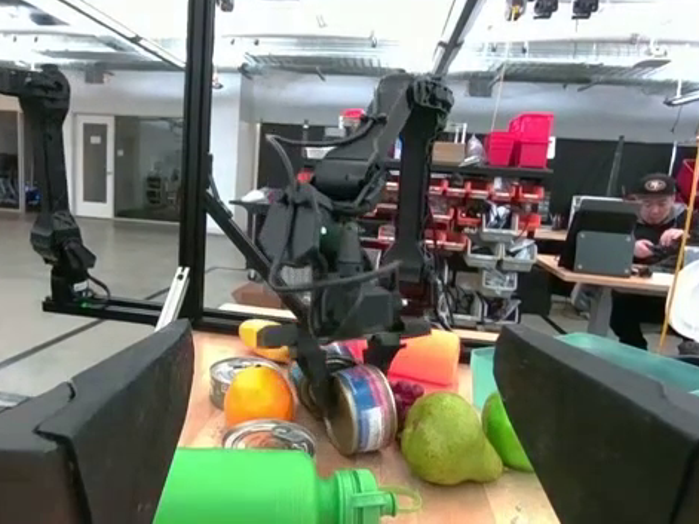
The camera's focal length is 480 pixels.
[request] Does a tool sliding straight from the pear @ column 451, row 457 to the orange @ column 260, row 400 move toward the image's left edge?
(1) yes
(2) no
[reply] 1
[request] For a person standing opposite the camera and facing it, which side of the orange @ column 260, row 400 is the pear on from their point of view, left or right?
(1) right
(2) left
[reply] 2
